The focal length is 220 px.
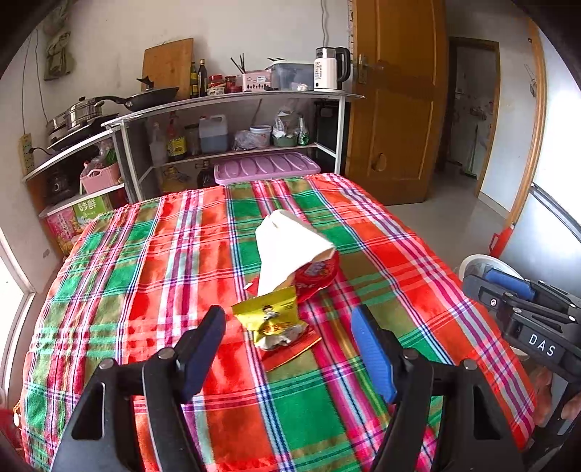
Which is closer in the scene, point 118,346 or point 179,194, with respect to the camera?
point 118,346

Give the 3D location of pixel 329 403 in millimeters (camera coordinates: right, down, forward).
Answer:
(31, 113, 135)

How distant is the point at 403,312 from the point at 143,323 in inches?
10.20

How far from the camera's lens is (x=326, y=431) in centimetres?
11.7

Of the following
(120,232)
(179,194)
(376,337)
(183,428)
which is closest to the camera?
(183,428)

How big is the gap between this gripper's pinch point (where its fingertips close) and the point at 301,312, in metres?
0.077

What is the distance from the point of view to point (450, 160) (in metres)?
2.265

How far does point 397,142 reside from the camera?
1.144 m

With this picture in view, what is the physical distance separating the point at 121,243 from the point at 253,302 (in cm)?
26.9

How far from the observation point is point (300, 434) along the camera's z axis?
11.6 cm

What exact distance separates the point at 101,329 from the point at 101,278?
0.093 m

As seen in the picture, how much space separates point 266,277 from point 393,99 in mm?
1326

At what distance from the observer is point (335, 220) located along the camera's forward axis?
32.7 centimetres

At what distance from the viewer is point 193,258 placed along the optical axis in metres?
0.257

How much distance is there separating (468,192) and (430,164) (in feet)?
3.895

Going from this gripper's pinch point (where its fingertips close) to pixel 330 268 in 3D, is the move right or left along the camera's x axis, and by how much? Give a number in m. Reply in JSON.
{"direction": "right", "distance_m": 0.039}

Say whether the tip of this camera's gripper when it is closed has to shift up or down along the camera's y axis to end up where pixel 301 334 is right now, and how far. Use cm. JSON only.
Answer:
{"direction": "down", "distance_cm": 3.6}

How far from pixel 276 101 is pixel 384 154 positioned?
0.719m

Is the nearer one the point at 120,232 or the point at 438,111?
the point at 120,232

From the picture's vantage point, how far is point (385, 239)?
0.287 meters

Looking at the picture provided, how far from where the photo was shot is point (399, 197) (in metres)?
1.406

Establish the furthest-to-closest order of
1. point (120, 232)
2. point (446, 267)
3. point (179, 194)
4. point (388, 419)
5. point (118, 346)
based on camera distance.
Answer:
point (179, 194) → point (120, 232) → point (446, 267) → point (118, 346) → point (388, 419)

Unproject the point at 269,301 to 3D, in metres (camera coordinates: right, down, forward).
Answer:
(-0.014, 0.041, 0.177)

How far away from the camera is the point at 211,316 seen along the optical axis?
10.0cm

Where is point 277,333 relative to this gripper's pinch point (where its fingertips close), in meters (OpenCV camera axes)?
(-0.007, 0.030, 0.036)

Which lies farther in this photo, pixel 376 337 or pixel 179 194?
pixel 179 194

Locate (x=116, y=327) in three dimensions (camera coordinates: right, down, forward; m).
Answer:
(-0.176, 0.079, 0.170)
